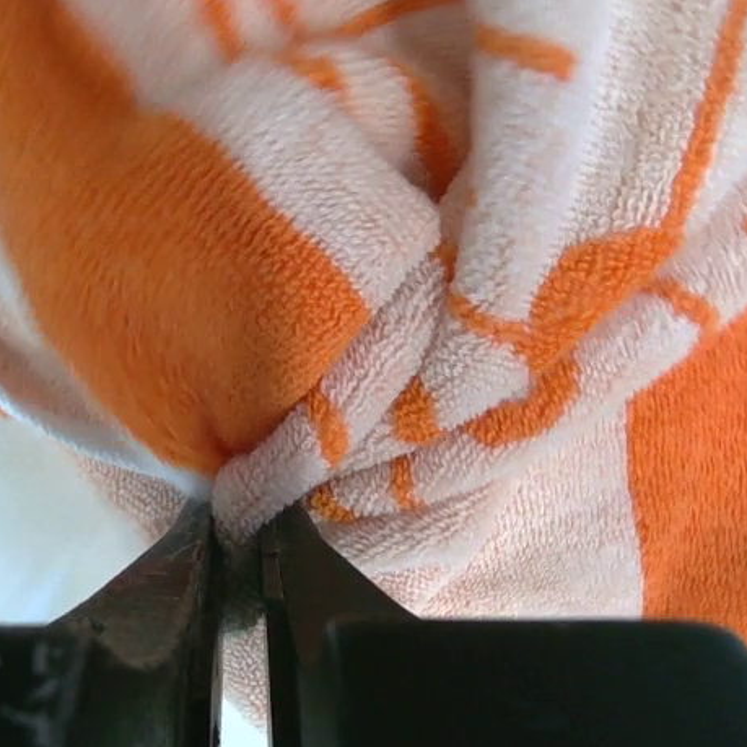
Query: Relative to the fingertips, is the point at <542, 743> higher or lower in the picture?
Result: In the picture, the point at <542, 743> appears lower than the fingertips.
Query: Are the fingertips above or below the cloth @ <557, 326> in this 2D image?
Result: The fingertips appear below the cloth @ <557, 326> in the 2D image.
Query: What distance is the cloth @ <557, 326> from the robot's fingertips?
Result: Close to 7 cm.
